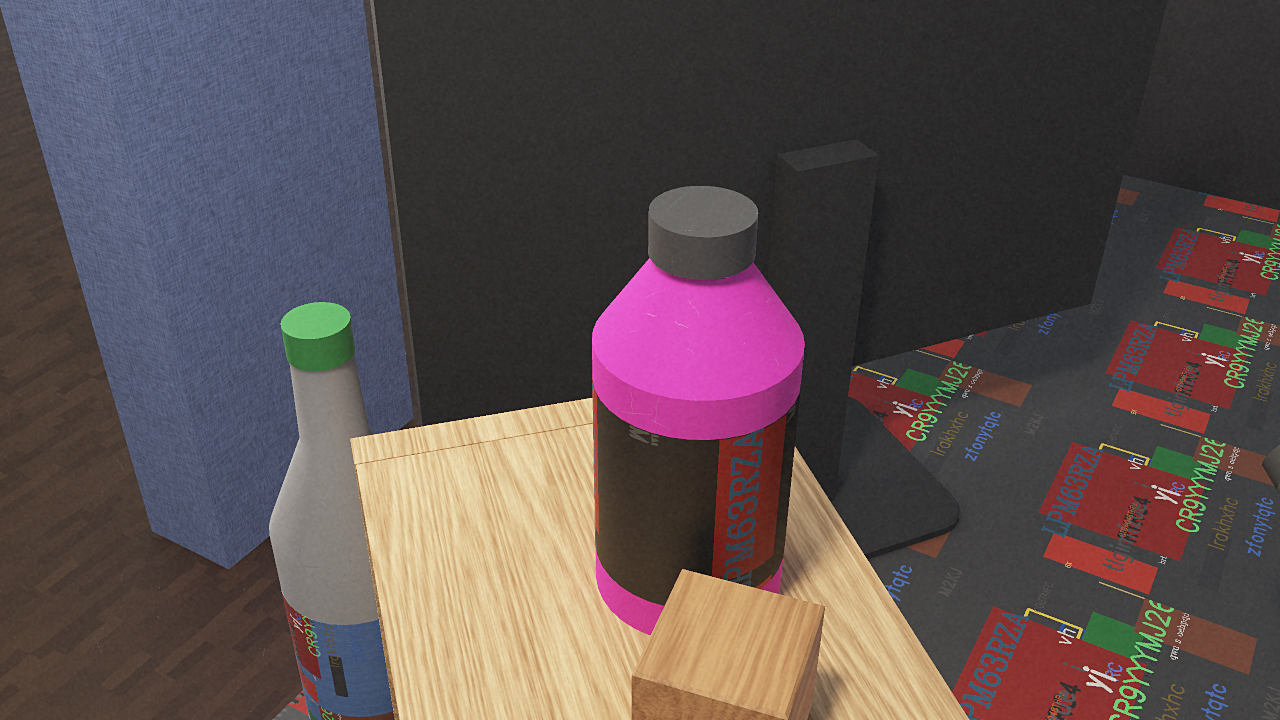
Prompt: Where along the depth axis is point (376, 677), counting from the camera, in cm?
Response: 62.5cm

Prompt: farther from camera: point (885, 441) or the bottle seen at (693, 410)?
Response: point (885, 441)

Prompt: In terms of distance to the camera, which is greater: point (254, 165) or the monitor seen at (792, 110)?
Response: point (254, 165)

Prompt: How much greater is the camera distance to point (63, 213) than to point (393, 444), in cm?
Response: 128.1cm

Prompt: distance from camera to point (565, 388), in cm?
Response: 76.9cm

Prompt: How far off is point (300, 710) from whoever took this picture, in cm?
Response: 74.5cm

